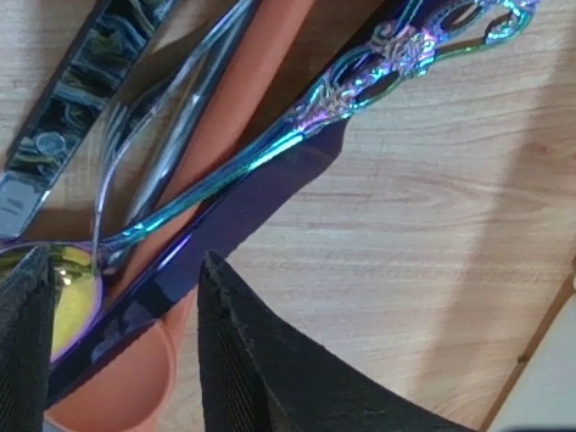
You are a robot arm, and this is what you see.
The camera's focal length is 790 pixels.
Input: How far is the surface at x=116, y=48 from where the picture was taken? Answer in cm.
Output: About 15.1 centimeters
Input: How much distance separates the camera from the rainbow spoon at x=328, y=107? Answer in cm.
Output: About 15.4 centimeters
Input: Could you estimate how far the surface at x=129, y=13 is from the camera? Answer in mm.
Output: About 147 millimeters
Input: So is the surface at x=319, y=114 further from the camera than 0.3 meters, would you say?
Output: No
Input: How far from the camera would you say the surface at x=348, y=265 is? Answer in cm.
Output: About 21.4 centimeters
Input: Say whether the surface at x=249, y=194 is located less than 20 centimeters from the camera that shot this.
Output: Yes
